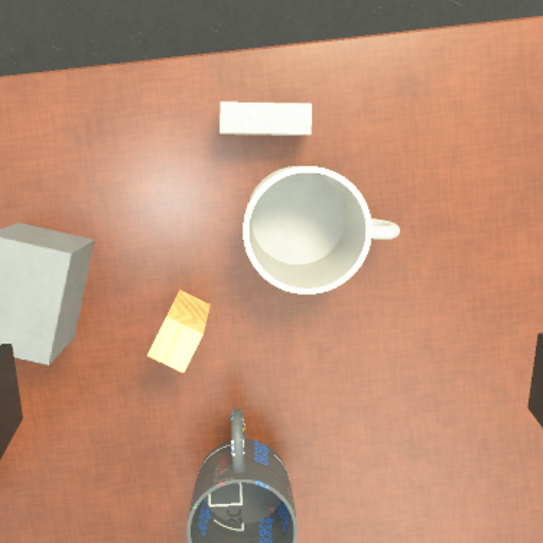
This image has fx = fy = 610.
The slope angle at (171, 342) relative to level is 0°.
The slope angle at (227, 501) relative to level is 0°.
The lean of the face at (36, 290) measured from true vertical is 90°.
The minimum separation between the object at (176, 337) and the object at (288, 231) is 6.0cm.
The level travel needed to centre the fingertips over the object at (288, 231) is 4.0cm.
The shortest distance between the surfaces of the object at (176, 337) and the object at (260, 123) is 13.8cm.
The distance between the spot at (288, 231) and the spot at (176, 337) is 13.7cm.
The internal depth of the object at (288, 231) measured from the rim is 8.3cm.
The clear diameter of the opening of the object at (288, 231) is 8.3cm.
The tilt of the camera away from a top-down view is 12°.
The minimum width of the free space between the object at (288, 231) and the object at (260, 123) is 2.4cm.
